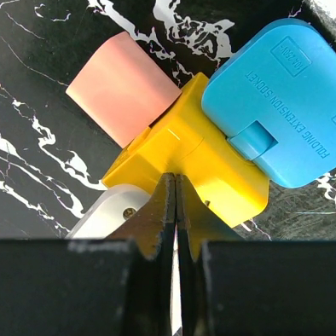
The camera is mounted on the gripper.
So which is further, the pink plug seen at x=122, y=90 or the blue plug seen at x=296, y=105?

the pink plug

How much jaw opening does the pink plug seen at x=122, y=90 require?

1.6 in

